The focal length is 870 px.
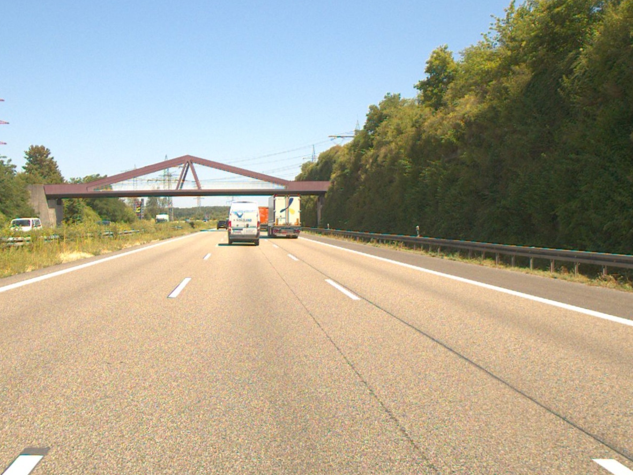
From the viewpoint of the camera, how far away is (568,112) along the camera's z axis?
36.6 m

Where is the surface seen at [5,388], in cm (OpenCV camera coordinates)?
(-279, 130, 764)

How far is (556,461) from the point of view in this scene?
5710 mm

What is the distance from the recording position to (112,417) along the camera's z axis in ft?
21.8

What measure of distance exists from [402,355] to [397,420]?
3.26m

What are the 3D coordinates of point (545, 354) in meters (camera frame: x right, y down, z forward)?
(2.69, 1.31, 10.44)

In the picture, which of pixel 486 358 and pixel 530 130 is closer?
pixel 486 358

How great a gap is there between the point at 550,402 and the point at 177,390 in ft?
10.7

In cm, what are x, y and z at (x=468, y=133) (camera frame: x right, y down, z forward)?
(884, -583, 5126)

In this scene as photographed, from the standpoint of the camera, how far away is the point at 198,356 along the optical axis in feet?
32.2

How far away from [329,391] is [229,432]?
1.86 meters

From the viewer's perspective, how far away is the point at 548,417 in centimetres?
712

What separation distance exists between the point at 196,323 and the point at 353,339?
2.72 meters

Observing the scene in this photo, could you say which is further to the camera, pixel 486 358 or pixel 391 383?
pixel 486 358

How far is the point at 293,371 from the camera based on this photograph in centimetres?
891

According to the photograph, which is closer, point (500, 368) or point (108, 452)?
point (108, 452)

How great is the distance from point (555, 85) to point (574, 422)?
32.7 m

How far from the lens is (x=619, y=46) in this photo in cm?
3172

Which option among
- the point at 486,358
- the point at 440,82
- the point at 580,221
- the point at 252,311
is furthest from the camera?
the point at 440,82

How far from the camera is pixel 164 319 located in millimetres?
13266

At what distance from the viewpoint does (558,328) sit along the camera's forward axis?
12950mm

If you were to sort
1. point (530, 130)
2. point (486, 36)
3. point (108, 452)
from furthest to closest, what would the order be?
1. point (486, 36)
2. point (530, 130)
3. point (108, 452)

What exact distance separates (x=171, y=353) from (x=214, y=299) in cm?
674
